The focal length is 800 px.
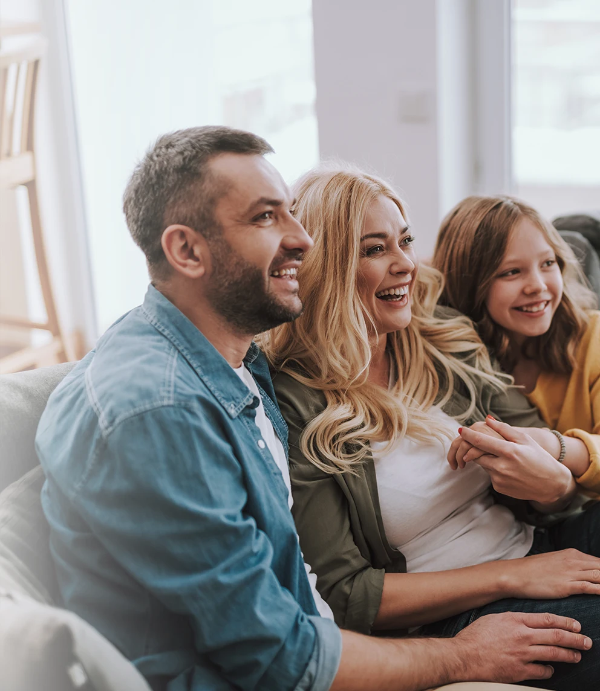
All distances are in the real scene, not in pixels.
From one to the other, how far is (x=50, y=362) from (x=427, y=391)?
2050 mm

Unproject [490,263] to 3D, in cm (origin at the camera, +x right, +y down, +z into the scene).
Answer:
(39, -17, 162)

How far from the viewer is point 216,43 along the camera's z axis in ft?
11.1

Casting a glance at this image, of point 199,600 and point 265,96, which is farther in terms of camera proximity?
point 265,96

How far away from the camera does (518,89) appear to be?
10.1 ft

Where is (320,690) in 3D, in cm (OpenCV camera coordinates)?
(2, 41, 96)

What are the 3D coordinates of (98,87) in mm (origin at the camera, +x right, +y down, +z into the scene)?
(-899, -1152, 3561)

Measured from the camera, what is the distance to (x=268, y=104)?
11.2ft

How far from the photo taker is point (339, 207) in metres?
1.36

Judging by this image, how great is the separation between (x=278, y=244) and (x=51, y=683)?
0.60 m

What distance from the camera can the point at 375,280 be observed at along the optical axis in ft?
4.57

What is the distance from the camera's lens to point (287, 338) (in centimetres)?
141

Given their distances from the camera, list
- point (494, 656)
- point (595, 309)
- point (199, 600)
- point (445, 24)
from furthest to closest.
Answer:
point (445, 24) > point (595, 309) > point (494, 656) > point (199, 600)

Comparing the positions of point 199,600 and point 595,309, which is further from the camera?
point 595,309

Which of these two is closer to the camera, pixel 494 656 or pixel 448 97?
pixel 494 656

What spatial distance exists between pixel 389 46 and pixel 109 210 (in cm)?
153

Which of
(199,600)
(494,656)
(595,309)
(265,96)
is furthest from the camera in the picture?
(265,96)

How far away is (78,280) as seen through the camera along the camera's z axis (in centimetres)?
371

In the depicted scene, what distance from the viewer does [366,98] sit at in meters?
2.98

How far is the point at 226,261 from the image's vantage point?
1056mm

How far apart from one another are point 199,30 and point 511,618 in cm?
289

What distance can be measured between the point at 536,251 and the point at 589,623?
2.37ft

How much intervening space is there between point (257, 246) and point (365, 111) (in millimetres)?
2092
